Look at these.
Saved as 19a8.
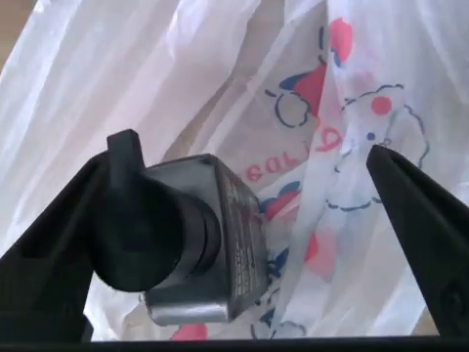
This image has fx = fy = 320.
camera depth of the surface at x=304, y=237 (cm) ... 19.2
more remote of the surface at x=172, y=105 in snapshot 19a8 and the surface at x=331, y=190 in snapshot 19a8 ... surface at x=172, y=105 in snapshot 19a8
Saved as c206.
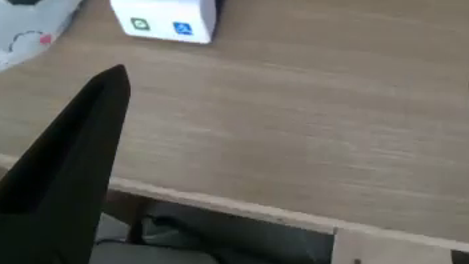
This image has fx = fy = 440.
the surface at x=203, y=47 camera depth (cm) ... 44.0
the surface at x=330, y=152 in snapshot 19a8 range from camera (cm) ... 19.8
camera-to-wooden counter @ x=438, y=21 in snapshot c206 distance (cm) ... 41.3
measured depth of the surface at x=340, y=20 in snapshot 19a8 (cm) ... 19.3
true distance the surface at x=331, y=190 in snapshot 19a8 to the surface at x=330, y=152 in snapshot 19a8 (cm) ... 2.4
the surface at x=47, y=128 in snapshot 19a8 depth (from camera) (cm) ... 17.6
